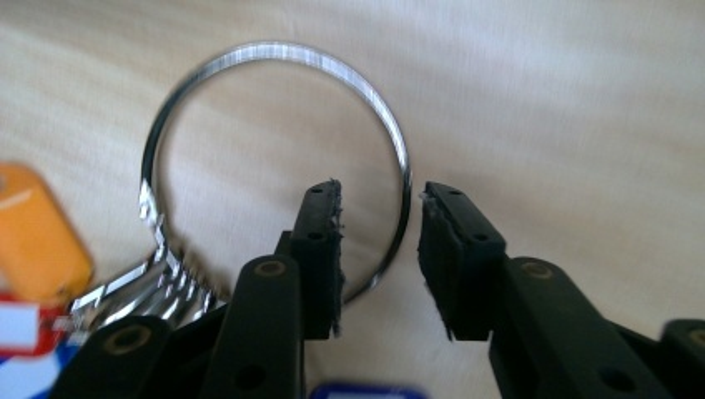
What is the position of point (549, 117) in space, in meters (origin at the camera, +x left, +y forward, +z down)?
(-0.065, 0.118, -0.027)

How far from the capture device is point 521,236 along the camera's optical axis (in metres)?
0.12

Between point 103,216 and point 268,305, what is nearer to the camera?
point 268,305

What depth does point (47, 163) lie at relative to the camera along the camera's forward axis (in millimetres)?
115

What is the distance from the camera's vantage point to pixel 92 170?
116mm

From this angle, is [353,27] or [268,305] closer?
[268,305]

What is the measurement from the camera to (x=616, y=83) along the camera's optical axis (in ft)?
0.38

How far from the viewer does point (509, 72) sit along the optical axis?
0.377 ft

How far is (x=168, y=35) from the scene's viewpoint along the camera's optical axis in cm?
11.0

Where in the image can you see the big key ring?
[275,167]

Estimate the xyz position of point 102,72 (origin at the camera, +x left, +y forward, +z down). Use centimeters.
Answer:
(7.7, 11.1, -3.9)

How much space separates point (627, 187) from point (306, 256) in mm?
116

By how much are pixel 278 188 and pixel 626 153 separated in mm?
117

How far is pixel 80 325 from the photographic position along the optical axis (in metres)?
0.12

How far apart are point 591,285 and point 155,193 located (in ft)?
0.50

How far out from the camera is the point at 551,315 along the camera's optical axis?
0.191ft
